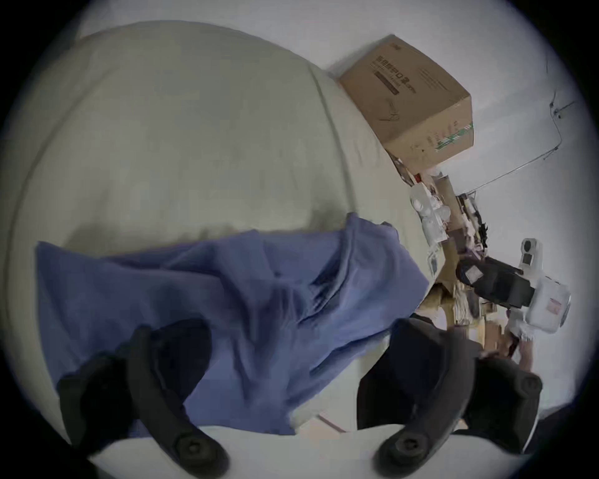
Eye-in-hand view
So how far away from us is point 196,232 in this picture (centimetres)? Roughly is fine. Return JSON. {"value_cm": 13}
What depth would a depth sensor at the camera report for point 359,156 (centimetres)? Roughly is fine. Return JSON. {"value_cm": 40}
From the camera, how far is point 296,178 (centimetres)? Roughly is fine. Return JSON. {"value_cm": 23}
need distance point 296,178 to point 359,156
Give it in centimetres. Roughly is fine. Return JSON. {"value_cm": 27}
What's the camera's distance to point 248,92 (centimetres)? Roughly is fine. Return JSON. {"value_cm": 23}
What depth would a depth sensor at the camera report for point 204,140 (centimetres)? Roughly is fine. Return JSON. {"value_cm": 16}
